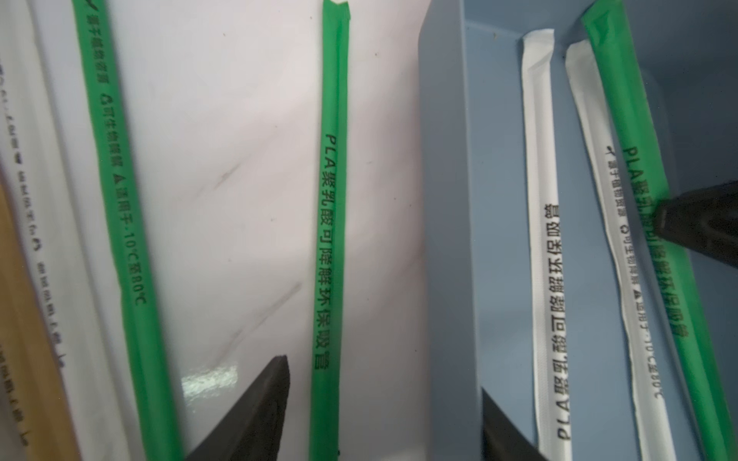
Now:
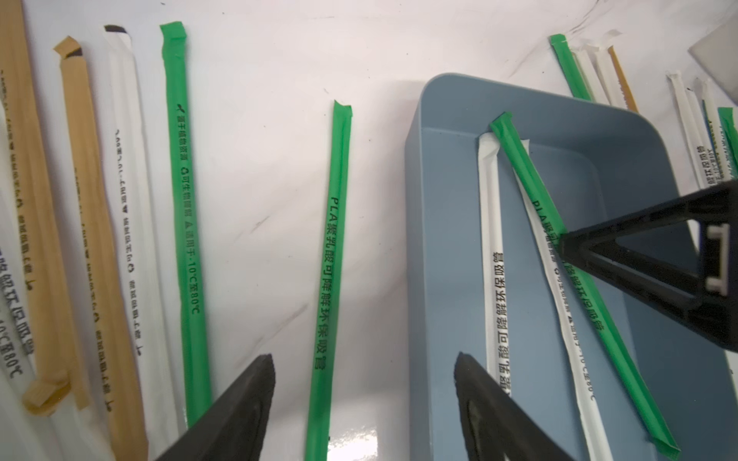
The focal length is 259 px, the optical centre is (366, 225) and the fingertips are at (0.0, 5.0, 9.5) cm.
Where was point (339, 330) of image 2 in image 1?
[344, 316]
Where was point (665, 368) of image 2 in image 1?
out of view
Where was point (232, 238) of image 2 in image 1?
[189, 196]
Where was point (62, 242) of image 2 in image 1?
out of view
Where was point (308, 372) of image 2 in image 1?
[307, 373]
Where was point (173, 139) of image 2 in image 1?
[85, 52]
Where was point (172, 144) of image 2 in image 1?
[85, 59]
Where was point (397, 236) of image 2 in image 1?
[418, 188]
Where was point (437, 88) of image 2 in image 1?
out of view
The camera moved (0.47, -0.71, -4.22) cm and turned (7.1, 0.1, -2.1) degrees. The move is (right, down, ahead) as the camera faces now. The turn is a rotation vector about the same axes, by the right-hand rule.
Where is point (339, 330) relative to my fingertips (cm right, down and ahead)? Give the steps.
Match in image 1: (344, 316)
Lens distortion: small, but non-square pixels can throw off triangulation
Estimated depth: about 14.5 cm
Right of the camera: about -1.5 cm
Down from the camera: about 5.5 cm
Offset = (right, down, depth) - fingertips = (-1.5, 5.5, 14.5) - (0.0, 5.0, 9.5) = (-1.5, 0.5, 5.0) cm
Would closing now pinch that exact spot? no
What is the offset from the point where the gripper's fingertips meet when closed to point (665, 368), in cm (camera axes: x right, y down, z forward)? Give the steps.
Match in image 1: out of view, so can't triangulate
Estimated depth: about 16.2 cm
Right of the camera: about 18.9 cm
Down from the camera: about 8.4 cm
Offset = (right, down, depth) - fingertips = (18.9, 8.4, 16.2) - (0.0, 5.0, 9.5) = (18.9, 3.4, 6.7) cm
Would closing now pinch that exact spot? no
